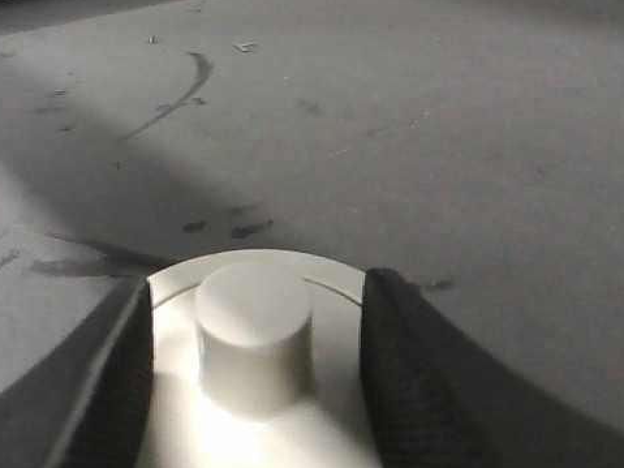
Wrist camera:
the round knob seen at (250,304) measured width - 2.0 centimetres
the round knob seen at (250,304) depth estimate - 11.8 centimetres
